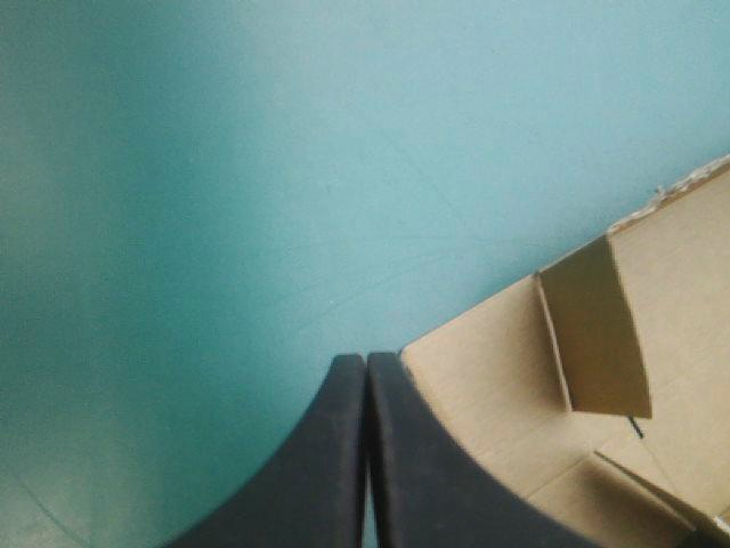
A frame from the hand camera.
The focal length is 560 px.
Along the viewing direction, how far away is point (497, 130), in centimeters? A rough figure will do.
about 39 cm

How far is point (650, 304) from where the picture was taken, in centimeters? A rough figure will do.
about 37 cm

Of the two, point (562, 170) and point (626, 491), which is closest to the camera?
point (626, 491)

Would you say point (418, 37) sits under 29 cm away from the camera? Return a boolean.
false

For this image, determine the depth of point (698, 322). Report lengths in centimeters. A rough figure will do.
about 37 cm

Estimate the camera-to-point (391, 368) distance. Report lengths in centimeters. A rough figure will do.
about 11 cm

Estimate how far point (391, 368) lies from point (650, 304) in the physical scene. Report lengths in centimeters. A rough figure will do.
about 32 cm

